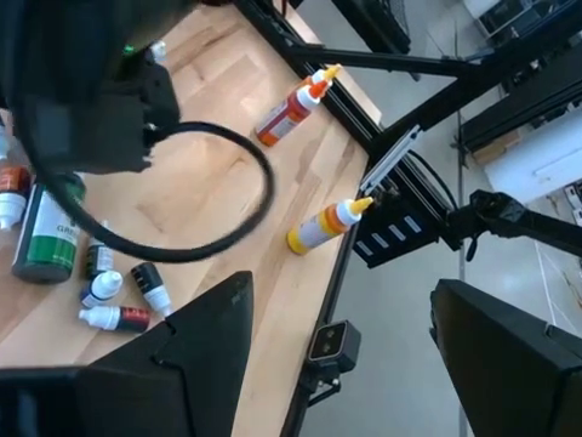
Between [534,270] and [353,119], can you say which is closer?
[353,119]

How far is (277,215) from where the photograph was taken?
0.488 meters

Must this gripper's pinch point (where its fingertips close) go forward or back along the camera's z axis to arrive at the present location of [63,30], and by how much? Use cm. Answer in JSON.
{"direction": "forward", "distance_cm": 3.3}

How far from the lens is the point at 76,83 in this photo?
155 millimetres

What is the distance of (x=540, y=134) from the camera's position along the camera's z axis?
3.464 m

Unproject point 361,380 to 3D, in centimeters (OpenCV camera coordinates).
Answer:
(29.5, 67.1, 160.1)

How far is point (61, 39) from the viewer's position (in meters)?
0.144

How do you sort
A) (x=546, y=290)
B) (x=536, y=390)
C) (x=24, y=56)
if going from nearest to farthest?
(x=536, y=390) < (x=24, y=56) < (x=546, y=290)

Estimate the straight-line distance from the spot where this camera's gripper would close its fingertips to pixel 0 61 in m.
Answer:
0.154

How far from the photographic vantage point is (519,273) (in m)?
3.152

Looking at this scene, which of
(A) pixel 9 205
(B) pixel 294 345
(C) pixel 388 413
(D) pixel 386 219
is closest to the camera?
(A) pixel 9 205

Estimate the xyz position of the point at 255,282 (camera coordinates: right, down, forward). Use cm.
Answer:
(-3.8, 6.8, 42.2)

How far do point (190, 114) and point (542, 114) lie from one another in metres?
3.789

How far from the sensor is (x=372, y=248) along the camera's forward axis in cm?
85.1

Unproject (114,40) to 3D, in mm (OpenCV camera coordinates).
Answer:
(-63, -64, 144)

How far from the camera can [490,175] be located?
3.828 m

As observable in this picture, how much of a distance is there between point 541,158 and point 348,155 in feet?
11.799

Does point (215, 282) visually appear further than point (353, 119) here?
No

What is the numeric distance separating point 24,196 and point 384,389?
1680mm

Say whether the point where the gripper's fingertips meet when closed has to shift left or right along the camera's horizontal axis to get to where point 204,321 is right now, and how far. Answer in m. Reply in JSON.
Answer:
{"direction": "left", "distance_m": 0.032}

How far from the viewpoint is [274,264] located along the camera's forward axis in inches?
17.81

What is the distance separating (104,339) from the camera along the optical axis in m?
0.301

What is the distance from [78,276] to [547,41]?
0.603 m

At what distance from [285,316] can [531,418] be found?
0.376 metres

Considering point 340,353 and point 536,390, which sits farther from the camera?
point 340,353

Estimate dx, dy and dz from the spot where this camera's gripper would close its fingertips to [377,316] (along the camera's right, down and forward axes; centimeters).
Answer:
(40.0, 44.6, 174.4)

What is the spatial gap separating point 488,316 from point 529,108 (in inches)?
155.21
